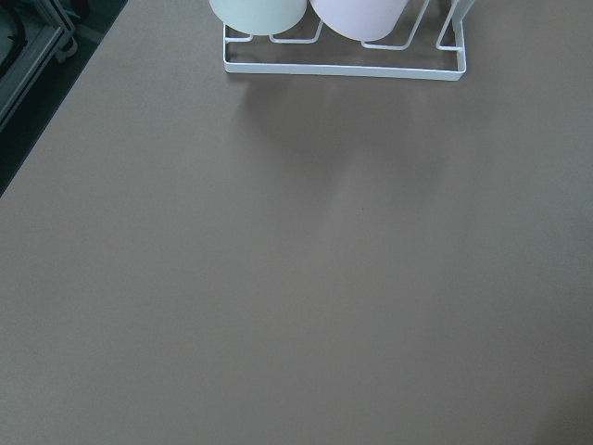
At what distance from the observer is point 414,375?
35.5 cm

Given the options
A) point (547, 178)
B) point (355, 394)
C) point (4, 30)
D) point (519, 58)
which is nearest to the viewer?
point (355, 394)

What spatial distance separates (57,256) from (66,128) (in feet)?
0.369

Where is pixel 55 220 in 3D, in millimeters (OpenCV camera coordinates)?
(-201, -4, 358)

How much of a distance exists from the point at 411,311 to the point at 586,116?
0.875 ft

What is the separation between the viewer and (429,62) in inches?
16.45

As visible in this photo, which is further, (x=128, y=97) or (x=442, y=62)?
(x=442, y=62)

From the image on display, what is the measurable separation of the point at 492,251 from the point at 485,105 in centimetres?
14.3

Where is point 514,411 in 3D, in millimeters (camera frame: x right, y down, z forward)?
(180, 154, 356)

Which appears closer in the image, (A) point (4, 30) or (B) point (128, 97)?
(B) point (128, 97)

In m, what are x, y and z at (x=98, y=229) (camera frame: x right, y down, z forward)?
(-0.166, 0.004, 0.360)

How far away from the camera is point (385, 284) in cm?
37.0

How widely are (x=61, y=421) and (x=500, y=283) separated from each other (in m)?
0.375

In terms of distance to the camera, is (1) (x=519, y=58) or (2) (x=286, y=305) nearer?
(2) (x=286, y=305)

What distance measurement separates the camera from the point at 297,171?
385 millimetres

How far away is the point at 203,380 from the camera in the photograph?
13.44 inches

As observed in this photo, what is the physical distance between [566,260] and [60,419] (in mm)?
443

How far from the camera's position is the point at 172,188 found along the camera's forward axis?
14.68 inches

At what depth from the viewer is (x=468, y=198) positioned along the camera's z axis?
393 millimetres

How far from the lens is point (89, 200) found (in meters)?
0.364

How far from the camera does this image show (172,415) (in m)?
0.334

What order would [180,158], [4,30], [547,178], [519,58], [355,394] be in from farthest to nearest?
1. [4,30]
2. [519,58]
3. [547,178]
4. [180,158]
5. [355,394]

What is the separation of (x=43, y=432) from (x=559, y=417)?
1.353 ft
